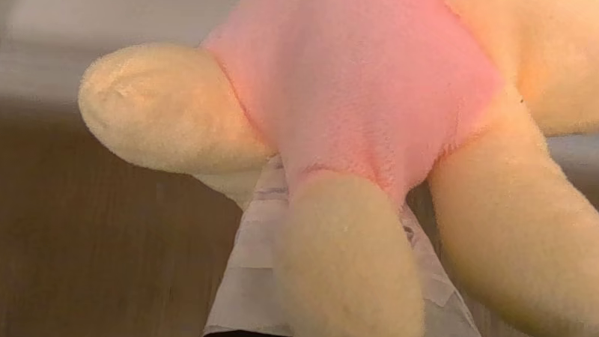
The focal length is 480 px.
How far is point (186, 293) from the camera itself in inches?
26.70

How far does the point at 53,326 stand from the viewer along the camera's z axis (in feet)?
2.095

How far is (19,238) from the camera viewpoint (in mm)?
686

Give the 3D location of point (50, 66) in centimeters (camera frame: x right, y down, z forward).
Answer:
(-38.4, -15.7, 73.5)

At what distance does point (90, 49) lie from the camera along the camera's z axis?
750mm

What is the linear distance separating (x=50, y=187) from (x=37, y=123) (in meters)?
0.119

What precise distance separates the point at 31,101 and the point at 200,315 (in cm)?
42.1

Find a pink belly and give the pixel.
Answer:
[367,78]

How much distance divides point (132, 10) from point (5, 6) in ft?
0.625

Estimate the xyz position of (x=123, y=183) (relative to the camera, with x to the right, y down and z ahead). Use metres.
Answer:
(-0.275, 0.023, 0.741)

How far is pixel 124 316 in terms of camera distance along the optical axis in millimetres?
655

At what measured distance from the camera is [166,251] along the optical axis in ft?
2.304

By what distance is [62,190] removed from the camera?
0.725m

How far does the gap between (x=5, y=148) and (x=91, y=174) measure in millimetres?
146

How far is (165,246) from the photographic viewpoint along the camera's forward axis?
70.5 cm
